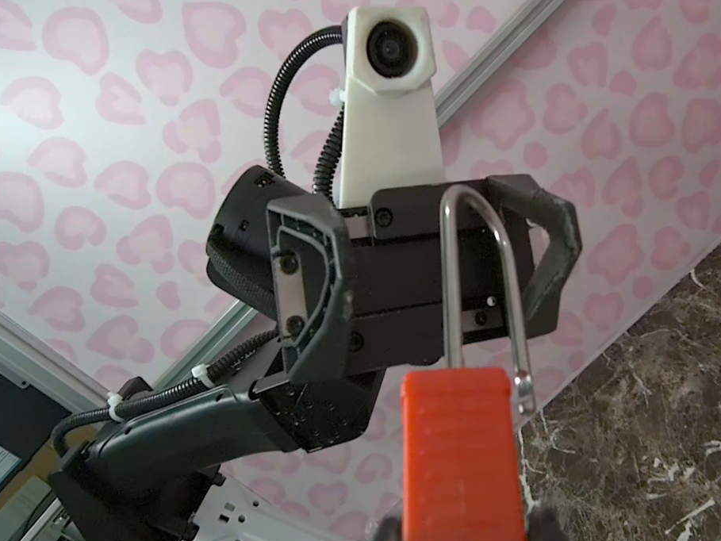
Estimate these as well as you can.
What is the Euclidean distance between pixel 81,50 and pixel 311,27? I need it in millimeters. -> 265 mm
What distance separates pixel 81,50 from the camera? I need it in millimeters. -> 688 mm
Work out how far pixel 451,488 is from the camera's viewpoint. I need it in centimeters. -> 8.9 cm
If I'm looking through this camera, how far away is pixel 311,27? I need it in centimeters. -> 66.8 cm
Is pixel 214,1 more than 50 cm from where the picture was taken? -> Yes
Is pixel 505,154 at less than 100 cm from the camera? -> Yes
